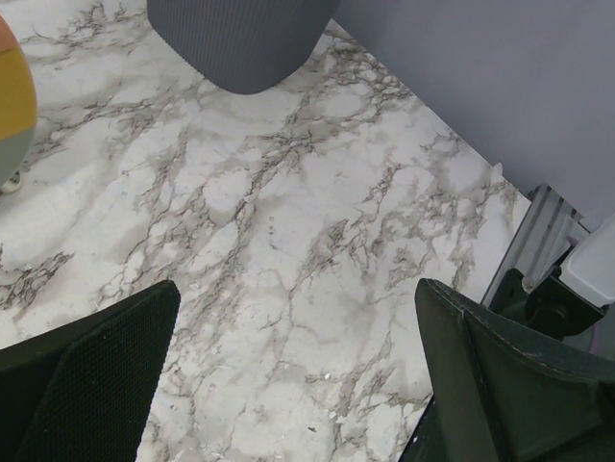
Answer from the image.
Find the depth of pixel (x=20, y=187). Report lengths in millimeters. 406
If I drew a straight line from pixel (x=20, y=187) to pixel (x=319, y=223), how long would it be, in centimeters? 31.4
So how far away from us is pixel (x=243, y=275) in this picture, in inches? 17.7
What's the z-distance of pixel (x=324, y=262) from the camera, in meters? 0.494
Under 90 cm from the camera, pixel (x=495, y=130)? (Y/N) Y
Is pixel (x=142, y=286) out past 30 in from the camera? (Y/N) N
